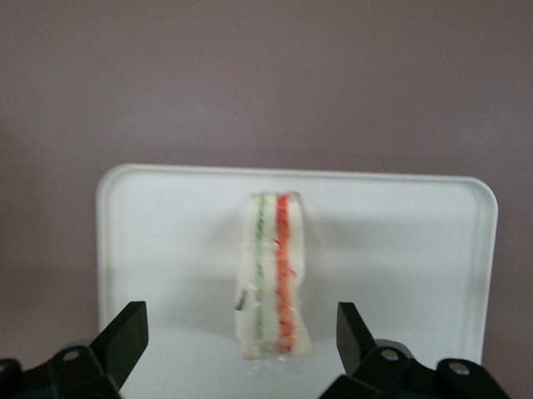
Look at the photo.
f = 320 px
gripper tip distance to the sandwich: 5 in
